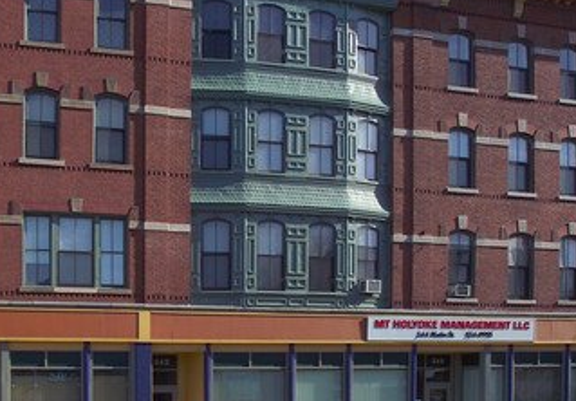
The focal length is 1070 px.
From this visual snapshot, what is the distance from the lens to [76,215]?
87.4ft

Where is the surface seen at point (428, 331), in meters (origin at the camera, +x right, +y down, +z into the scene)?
(3.93, 3.66, 30.53)

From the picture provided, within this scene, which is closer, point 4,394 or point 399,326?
point 4,394

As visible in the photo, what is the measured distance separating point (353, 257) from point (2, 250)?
9.51 metres

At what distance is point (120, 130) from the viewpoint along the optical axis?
27232mm

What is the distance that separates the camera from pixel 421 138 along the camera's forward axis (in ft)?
101

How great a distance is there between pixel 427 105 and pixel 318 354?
7756 mm

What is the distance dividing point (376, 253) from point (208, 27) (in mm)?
7912

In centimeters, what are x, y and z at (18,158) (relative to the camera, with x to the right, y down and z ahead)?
(-660, -104, 2595)

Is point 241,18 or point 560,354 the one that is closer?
point 241,18

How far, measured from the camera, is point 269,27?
28.7m

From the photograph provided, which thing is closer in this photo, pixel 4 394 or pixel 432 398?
pixel 4 394

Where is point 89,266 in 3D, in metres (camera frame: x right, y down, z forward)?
(-4.97, 1.65, 26.69)

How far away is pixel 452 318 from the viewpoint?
30866mm

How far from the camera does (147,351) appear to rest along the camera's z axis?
88.2 feet

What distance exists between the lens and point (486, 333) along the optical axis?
3145cm

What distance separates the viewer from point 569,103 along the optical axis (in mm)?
33418

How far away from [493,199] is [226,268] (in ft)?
28.8

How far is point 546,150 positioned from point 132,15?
13493 millimetres

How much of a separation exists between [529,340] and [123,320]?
12532 millimetres

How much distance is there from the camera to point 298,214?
2877 centimetres
